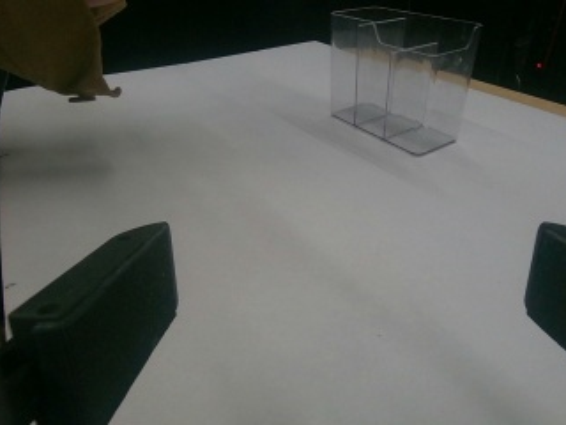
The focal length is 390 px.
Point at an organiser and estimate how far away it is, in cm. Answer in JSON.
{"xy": [404, 75], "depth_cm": 31.2}
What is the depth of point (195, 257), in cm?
23.1
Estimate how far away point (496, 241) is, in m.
0.24
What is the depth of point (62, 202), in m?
0.28
